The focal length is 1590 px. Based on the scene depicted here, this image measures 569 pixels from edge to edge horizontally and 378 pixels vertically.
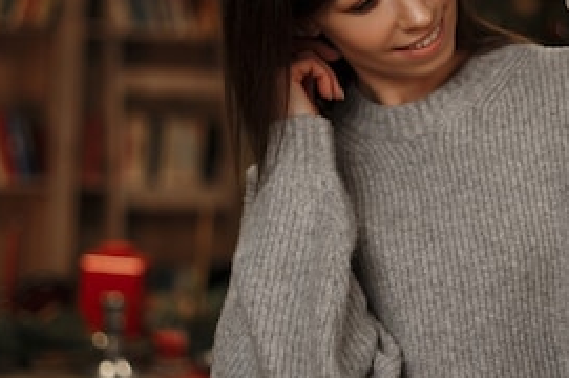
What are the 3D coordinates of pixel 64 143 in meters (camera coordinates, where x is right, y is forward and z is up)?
(-0.72, 5.31, 0.15)

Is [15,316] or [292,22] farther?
[15,316]

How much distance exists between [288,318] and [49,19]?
4.06 metres

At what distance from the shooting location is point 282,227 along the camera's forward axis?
4.64 feet

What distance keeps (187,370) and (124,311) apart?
7.2 inches

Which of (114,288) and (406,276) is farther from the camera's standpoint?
(114,288)

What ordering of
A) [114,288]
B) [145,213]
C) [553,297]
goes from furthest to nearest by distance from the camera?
[145,213] > [114,288] > [553,297]

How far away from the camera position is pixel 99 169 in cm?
542

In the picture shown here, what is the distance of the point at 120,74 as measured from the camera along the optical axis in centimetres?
538

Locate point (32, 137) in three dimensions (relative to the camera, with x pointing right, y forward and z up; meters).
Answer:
(-0.83, 5.34, 0.17)

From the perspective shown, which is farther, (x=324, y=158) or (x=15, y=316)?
(x=15, y=316)

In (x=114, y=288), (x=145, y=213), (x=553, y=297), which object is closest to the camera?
(x=553, y=297)

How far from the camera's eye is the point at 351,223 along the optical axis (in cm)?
141

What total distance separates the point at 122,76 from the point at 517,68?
13.4 feet

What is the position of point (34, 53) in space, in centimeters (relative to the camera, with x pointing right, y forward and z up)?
(-84, 547, 46)

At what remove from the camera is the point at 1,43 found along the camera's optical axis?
550 centimetres

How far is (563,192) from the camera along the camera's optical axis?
1.37 metres

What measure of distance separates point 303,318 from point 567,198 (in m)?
0.25

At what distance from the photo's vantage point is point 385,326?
4.65 feet

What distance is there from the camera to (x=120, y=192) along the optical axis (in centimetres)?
537

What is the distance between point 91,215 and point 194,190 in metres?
0.37

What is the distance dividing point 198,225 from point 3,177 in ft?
2.70

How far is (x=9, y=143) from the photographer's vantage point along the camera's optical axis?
5.31 meters
